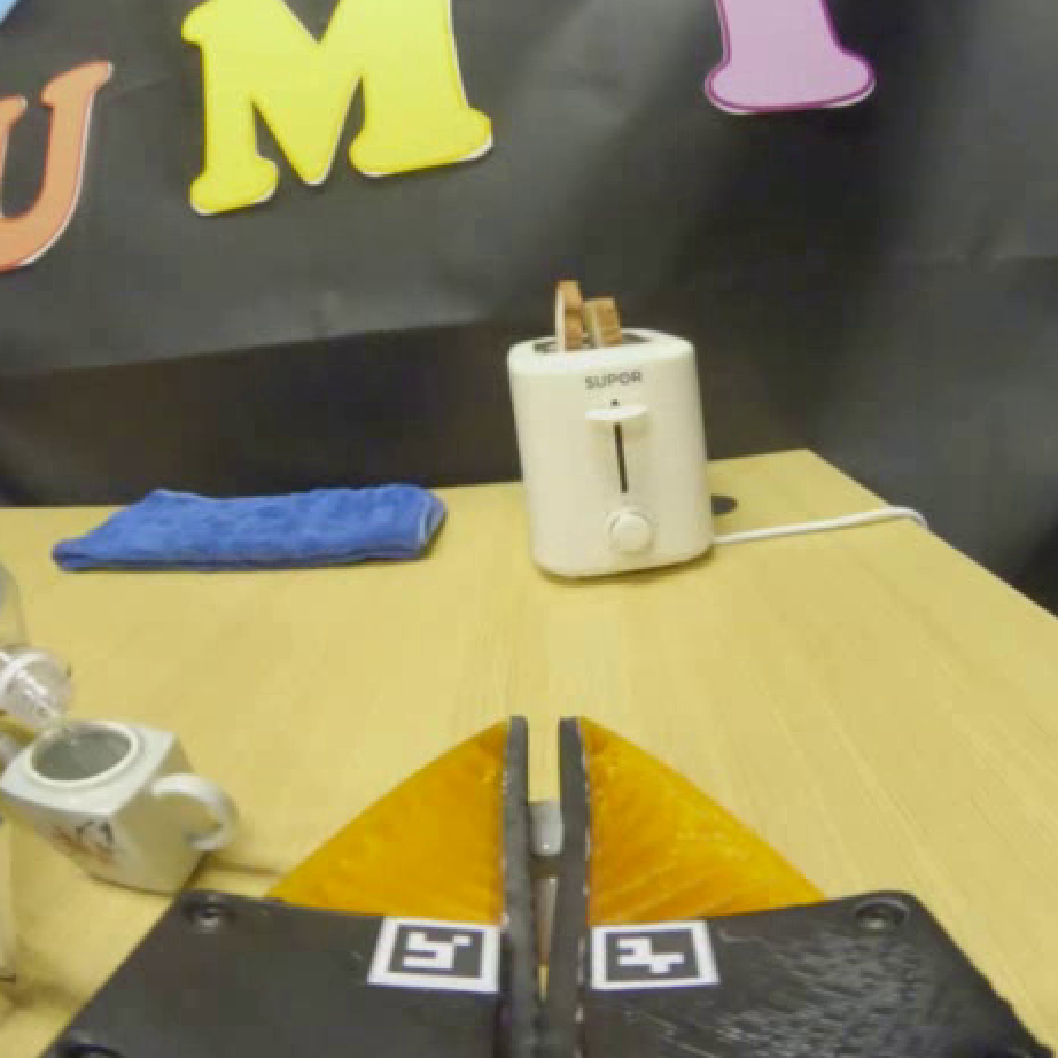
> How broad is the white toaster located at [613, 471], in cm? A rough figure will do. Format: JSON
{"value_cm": 12}
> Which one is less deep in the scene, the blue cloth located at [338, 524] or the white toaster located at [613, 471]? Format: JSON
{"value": "white toaster"}
